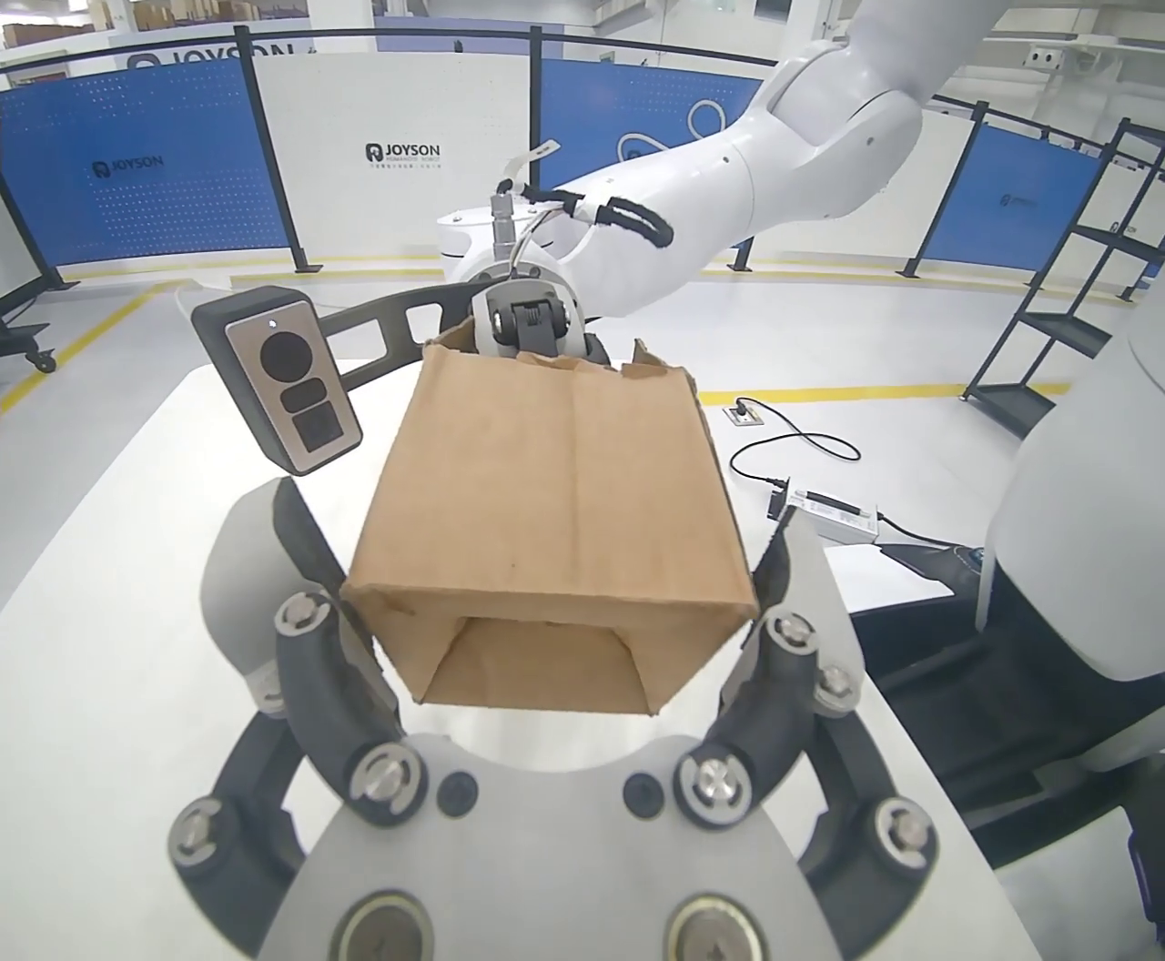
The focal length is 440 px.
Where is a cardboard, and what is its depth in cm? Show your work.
Location: (548, 551)
Opposite edges: (371, 503), (741, 548)
Span in the image = sqrt((741 - 371)**2 + (548 - 503)**2) = 373 px
Real span ~ 8.0 cm
Depth = focal length * real span / span in the image = 440 * 8.0 / 373 = 9.4 cm
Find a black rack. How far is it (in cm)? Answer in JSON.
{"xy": [1013, 405], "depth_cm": 173.1}
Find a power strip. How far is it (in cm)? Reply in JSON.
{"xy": [839, 521], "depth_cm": 114.5}
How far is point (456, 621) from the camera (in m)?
0.094
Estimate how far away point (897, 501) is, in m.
1.338
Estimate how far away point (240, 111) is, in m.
2.047
